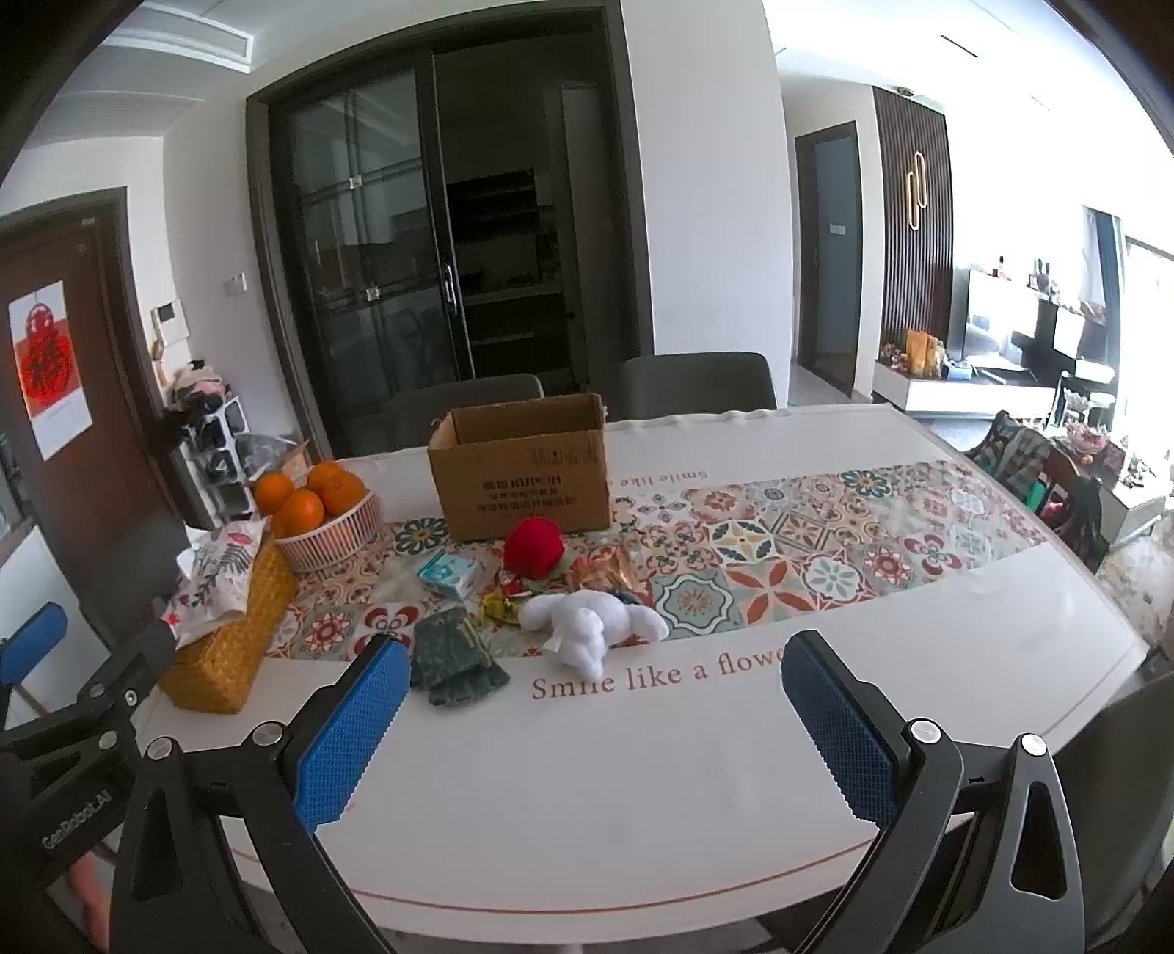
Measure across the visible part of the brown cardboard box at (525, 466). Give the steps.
Actual span ≈ 22.5 cm
Opposite edges: (433, 475), (605, 460)
Span in pixels = √((605 − 433)² + (475 − 460)²) = 173 px
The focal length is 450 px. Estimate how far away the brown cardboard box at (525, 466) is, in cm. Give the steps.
Depth = focal length × actual span ÷ span in pixels = 450 × 22.5 ÷ 173 = 58.5 cm
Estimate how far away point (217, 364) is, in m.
1.47
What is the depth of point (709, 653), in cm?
43.5
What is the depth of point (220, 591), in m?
0.35
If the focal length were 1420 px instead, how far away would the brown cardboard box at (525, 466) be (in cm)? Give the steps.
Depth = focal length × actual span ÷ span in pixels = 1420 × 22.5 ÷ 173 = 184.7 cm
